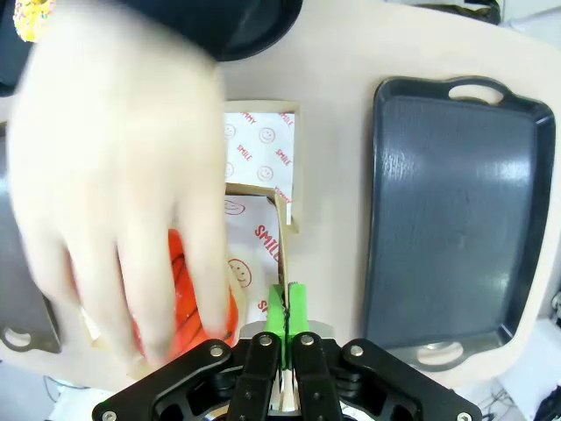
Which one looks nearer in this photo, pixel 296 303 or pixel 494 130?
pixel 296 303

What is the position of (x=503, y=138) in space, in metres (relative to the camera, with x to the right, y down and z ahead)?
(0.298, -0.106, 0.345)

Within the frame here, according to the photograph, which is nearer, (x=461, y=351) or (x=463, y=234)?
(x=463, y=234)

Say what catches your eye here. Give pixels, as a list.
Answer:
- red donut [189,294]

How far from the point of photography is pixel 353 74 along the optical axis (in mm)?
332

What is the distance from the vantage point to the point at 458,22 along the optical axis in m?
0.308

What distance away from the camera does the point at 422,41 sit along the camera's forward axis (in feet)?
1.043

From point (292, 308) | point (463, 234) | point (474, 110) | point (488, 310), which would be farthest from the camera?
point (488, 310)

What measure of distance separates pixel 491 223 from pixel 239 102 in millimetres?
367

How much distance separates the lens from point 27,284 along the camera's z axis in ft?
1.333

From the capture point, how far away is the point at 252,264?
0.147 m

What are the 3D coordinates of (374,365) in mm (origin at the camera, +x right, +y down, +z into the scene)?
(32, 50, 97)

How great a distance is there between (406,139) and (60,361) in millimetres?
686

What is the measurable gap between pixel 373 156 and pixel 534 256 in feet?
1.024

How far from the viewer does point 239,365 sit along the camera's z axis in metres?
0.103

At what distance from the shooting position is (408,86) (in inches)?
12.45

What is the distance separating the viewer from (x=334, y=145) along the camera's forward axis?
1.163ft

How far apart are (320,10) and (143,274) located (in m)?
0.337
